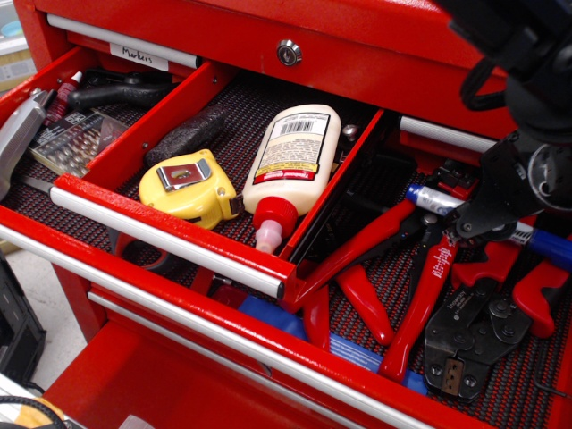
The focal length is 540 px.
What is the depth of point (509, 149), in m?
0.306
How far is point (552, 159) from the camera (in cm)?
28.9
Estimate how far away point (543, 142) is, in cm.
18.8
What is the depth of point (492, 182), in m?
0.343
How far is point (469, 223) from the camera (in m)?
0.338
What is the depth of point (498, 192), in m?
0.342
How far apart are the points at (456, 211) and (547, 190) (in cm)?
7.0
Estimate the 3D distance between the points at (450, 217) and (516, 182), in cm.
5.8
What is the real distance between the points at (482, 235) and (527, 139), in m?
0.074
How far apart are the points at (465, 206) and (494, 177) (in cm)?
2.7
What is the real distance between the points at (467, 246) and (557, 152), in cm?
9.8
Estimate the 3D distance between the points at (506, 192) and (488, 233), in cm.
3.3
